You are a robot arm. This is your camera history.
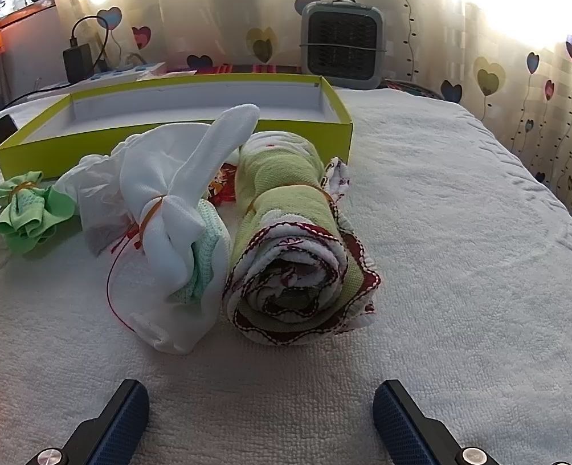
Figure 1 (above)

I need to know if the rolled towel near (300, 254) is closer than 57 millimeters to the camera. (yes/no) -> No
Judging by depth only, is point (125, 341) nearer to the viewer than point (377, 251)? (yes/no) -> Yes
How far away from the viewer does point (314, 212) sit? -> Around 121 millimeters
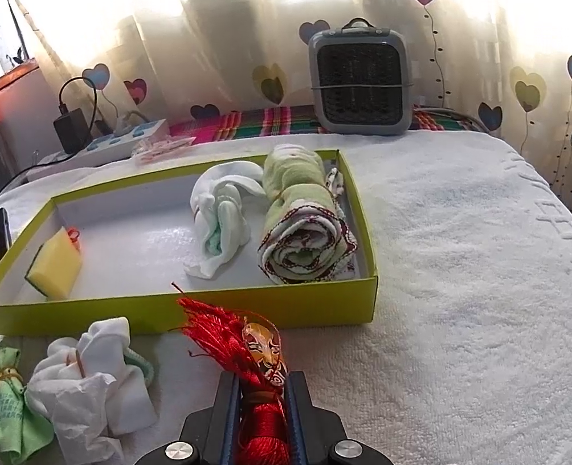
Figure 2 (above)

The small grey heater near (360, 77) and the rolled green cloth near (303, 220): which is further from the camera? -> The small grey heater
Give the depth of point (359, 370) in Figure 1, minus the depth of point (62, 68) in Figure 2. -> -346 millimeters
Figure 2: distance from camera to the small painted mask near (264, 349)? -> Around 119 millimeters
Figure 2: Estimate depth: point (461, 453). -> Around 116 millimeters
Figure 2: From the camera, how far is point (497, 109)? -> Around 447 millimeters
